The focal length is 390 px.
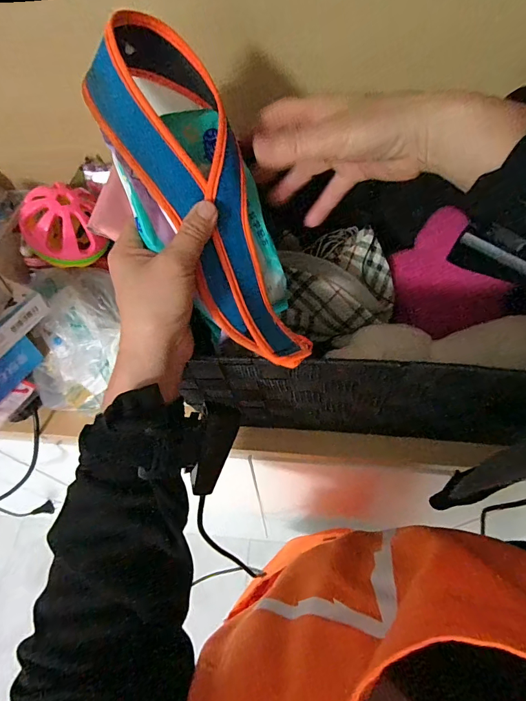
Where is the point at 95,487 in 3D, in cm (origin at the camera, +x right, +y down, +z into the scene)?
(-11.3, 9.3, 25.7)

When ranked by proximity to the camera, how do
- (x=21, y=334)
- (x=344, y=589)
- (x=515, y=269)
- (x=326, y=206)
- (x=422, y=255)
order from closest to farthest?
(x=344, y=589) < (x=515, y=269) < (x=326, y=206) < (x=21, y=334) < (x=422, y=255)

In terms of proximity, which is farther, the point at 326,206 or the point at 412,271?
the point at 412,271

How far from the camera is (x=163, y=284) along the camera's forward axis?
26.2cm

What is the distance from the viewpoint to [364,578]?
0.27m

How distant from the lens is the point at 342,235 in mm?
518

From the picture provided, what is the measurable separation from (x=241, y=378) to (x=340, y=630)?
0.636ft

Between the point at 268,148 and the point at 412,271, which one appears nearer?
the point at 268,148

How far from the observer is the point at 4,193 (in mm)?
527

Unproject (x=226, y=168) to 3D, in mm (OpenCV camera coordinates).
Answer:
(-28, -138, 297)

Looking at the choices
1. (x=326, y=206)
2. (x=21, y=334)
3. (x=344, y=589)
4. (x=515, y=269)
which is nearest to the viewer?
(x=344, y=589)

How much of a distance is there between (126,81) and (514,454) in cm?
42.2

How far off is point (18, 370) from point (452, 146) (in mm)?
477

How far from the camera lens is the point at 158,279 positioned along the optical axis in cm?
26.4

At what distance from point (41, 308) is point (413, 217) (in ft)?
1.54

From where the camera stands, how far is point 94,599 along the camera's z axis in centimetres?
23.2

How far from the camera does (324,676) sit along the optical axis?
0.20 m

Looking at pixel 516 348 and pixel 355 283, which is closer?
pixel 516 348

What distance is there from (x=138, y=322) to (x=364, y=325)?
0.982ft

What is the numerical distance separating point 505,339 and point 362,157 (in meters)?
0.23

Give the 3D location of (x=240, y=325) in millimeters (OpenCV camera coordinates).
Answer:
(-18, -20, 307)

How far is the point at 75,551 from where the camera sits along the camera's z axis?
0.803 feet

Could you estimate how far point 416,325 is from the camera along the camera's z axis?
463mm
